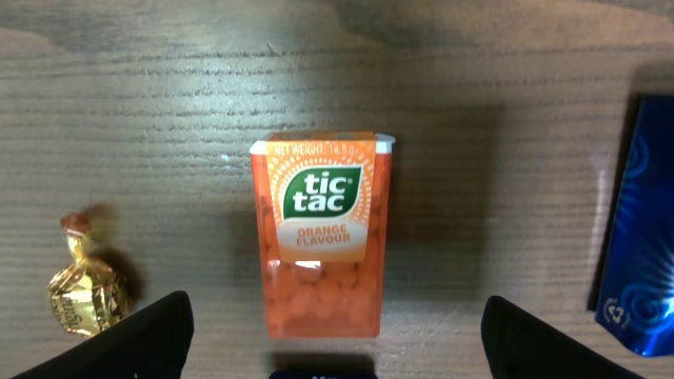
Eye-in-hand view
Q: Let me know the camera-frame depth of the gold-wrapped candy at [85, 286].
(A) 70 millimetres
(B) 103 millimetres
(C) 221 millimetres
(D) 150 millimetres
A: B
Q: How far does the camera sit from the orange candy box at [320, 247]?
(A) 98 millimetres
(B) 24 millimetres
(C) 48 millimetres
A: A
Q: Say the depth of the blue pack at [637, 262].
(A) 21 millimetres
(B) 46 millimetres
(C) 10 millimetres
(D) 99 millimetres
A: D
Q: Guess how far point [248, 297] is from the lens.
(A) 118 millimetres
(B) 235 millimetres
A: A
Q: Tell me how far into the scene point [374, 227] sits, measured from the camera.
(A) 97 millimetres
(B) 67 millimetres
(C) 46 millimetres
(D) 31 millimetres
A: A
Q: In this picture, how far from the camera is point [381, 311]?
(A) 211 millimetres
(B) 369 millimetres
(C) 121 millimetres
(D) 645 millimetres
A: C
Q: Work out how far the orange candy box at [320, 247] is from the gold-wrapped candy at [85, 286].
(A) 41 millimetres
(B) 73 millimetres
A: B
